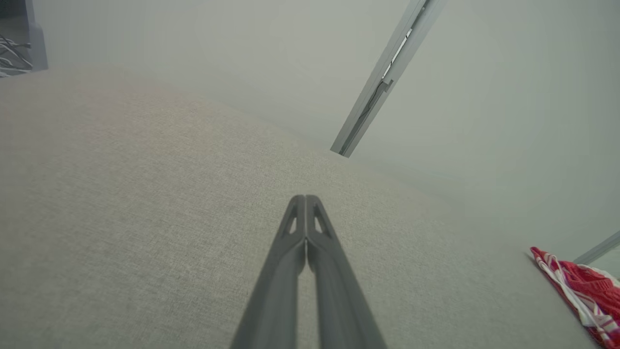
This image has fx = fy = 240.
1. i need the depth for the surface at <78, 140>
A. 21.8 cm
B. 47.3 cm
A.
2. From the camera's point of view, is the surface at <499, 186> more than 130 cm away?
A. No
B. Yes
A.
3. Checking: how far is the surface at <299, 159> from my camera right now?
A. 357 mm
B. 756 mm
A.
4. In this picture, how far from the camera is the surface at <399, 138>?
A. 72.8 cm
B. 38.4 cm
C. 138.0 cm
A.
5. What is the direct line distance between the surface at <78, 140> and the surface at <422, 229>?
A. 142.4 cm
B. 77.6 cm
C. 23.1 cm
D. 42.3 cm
D.
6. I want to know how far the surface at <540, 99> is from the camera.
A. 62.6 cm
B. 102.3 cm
A.
